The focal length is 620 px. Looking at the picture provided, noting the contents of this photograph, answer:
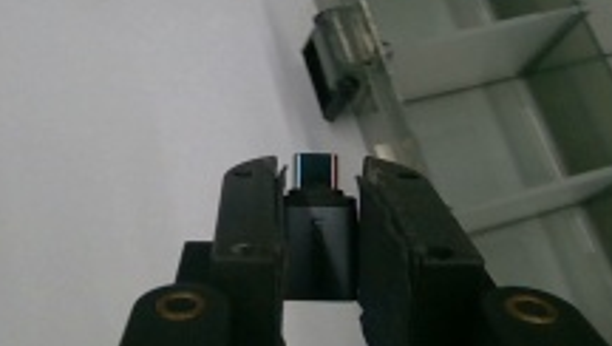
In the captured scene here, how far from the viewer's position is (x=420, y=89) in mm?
203

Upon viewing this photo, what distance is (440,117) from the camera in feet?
0.695

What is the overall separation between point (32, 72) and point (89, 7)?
0.031 metres

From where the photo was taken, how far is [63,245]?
18.2cm

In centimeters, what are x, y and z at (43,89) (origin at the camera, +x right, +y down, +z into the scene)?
(-8.7, -2.8, 19.7)

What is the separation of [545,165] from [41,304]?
166 millimetres

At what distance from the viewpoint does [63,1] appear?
208 mm

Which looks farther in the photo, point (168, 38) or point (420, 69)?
point (168, 38)

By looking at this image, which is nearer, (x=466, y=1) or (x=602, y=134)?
(x=602, y=134)

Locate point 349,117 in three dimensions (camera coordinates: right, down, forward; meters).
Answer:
(0.014, -0.019, 0.208)

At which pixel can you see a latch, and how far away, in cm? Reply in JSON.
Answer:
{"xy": [335, 63], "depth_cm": 18.1}

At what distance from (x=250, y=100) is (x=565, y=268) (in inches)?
4.46

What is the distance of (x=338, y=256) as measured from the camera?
0.303 ft

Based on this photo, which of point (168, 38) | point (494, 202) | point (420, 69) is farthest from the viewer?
point (168, 38)

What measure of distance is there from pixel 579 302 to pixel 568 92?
2.57 inches

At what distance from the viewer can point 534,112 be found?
216 mm

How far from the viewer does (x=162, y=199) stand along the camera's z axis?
0.191 meters

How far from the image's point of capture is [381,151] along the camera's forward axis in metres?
0.186
